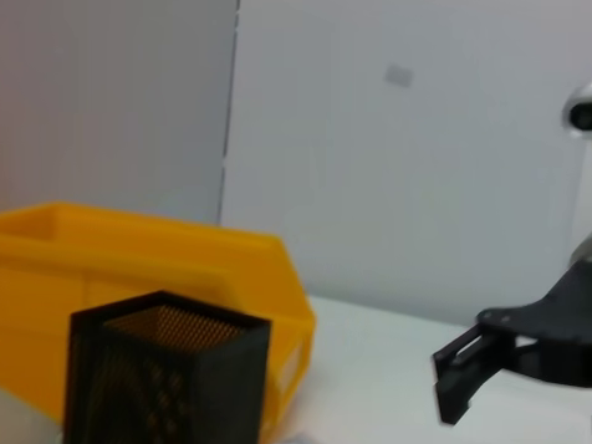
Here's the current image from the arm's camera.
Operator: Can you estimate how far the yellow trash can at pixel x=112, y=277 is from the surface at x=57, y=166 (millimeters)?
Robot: 224 millimeters
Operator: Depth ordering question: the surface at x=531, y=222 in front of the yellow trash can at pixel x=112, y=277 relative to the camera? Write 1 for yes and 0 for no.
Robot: 0
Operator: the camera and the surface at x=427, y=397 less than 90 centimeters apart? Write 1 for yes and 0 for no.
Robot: 1
